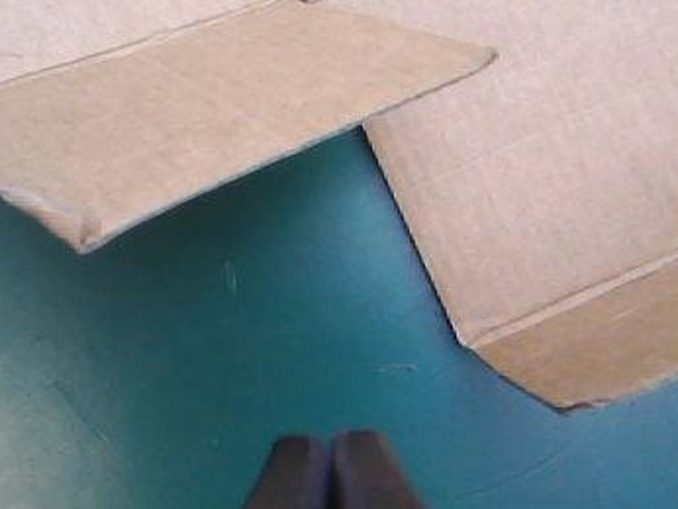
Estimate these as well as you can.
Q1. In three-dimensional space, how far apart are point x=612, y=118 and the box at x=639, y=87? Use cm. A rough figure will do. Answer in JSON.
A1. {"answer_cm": 1}

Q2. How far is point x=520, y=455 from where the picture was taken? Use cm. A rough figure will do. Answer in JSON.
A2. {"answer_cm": 25}

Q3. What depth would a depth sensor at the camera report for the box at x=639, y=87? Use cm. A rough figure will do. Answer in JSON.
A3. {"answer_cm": 25}

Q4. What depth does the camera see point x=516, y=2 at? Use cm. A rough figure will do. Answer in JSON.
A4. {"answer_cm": 25}

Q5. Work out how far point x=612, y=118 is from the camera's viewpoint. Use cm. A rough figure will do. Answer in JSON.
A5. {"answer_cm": 25}

